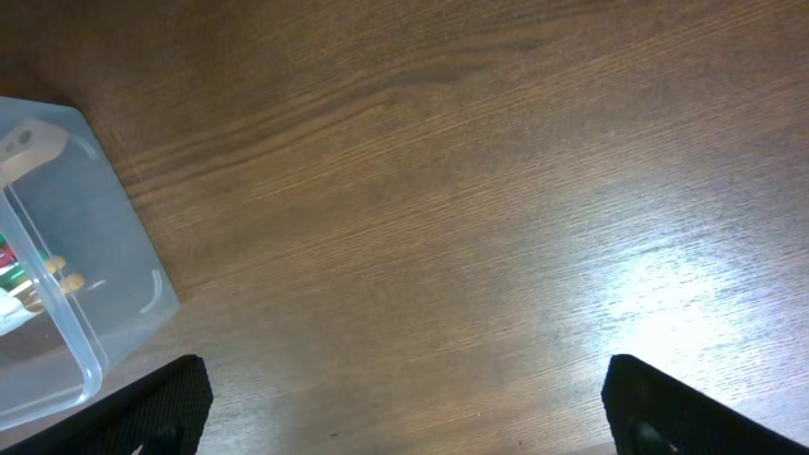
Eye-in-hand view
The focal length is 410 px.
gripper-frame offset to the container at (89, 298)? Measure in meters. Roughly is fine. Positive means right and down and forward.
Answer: -0.18, 0.06, 0.12
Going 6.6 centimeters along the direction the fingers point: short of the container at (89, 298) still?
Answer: Yes.
